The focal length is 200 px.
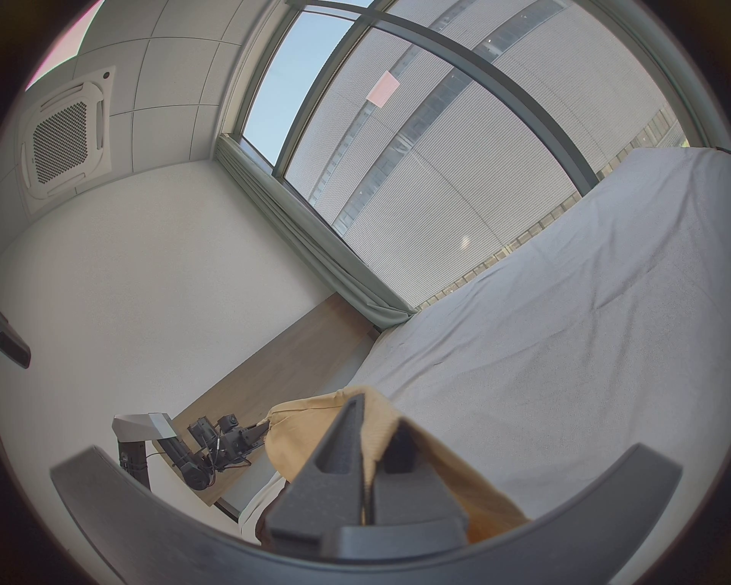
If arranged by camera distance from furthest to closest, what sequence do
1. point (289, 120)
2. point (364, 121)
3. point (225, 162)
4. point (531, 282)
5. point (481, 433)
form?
point (225, 162) > point (289, 120) > point (364, 121) > point (531, 282) > point (481, 433)

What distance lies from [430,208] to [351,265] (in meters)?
0.625

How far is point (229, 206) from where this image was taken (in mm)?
1435

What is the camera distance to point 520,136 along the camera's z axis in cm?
67.3

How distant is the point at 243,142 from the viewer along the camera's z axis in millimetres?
1548

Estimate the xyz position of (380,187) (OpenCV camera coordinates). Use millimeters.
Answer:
(99, -680, 1176)

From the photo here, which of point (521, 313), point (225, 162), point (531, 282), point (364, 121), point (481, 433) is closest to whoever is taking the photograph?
point (481, 433)

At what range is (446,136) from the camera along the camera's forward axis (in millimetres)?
865

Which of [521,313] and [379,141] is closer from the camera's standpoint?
[521,313]

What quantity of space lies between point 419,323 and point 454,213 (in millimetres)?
662

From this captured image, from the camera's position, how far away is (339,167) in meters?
1.243

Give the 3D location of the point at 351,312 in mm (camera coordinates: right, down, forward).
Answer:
(-102, 143, 1482)

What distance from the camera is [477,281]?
911 mm

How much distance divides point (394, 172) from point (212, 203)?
4.979ft

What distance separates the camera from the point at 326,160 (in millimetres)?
1264

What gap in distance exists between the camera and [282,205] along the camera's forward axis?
1366 mm

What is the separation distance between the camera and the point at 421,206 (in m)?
1.109

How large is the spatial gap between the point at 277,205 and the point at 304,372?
1.242 m

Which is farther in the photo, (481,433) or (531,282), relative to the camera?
(531,282)

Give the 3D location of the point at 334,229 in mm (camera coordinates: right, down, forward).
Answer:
(-233, -484, 1466)

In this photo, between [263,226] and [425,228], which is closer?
[425,228]

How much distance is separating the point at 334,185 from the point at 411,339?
116.4 centimetres

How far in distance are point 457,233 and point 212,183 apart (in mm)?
2157
